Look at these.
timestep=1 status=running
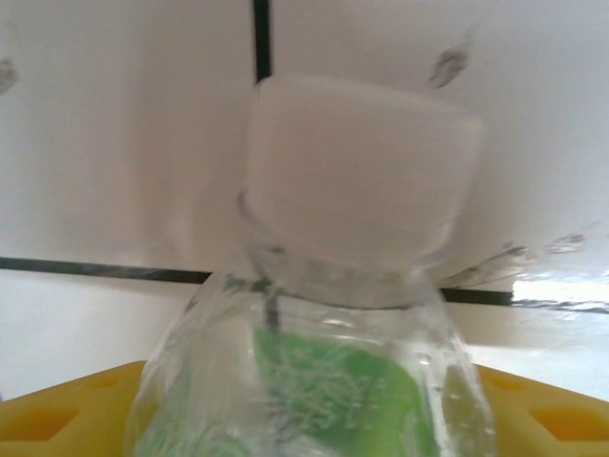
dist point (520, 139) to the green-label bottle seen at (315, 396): 2.6 inches.
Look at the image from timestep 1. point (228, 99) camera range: 3.5 inches.
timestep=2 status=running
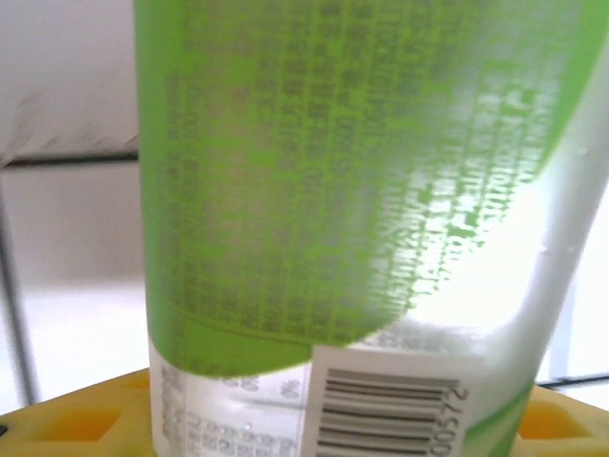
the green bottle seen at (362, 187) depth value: 1.8 inches.
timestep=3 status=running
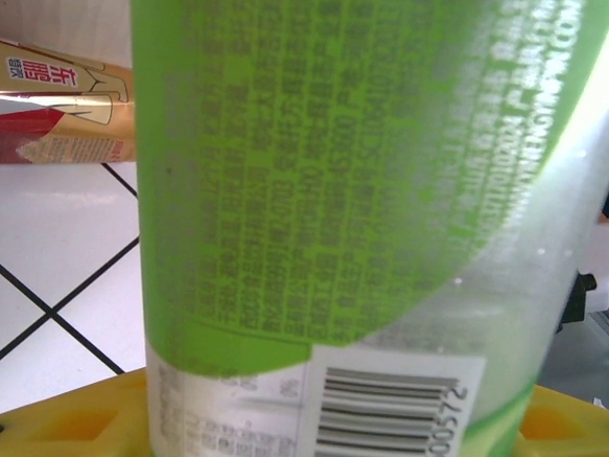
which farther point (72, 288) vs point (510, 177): Point (72, 288).
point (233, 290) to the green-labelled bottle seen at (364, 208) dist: 0.7 inches.
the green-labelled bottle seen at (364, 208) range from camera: 1.7 inches.
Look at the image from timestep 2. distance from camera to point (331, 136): 1.7 inches.
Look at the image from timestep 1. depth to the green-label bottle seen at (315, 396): 3.2 inches.
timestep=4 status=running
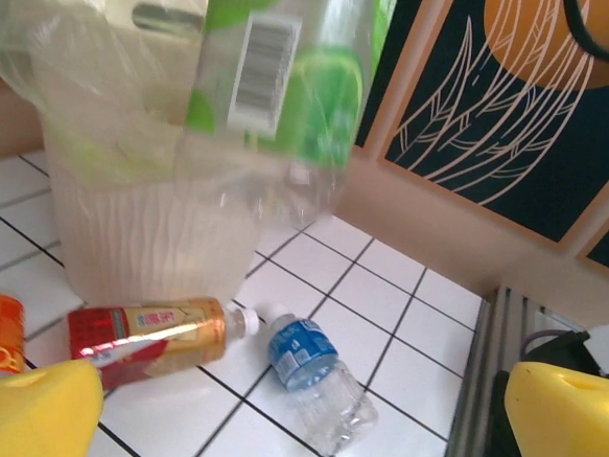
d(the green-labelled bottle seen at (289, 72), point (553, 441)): 4.4 inches.
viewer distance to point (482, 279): 28.9 inches.
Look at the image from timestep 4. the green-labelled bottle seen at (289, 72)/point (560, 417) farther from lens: The green-labelled bottle seen at (289, 72).
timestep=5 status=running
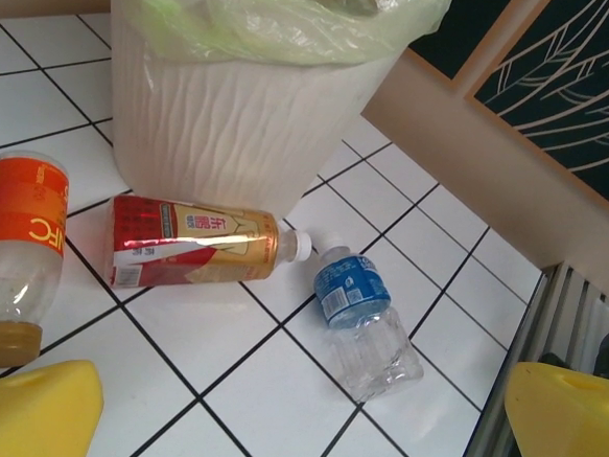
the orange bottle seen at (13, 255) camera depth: 10.9 inches.
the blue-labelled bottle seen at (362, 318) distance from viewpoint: 15.0 inches.
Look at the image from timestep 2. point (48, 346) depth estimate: 5.4 inches.
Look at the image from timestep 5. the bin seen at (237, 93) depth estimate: 11.2 inches.
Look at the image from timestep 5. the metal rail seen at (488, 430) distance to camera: 15.8 inches.
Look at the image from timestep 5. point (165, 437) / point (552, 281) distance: 23.0 inches.
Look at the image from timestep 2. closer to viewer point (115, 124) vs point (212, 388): Point (212, 388).
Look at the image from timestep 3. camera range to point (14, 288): 9.1 inches.
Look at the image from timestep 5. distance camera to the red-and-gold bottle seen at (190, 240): 12.9 inches.
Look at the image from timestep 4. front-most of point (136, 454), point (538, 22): Point (136, 454).
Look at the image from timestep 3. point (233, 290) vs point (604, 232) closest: Point (233, 290).
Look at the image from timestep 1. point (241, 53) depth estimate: 3.4 inches.
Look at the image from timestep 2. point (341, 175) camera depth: 1.8 inches.
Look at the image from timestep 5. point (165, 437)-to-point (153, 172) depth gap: 3.0 inches.
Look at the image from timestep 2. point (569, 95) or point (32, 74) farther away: Point (32, 74).
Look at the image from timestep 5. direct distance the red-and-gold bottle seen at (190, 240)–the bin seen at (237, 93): 4.7 inches.
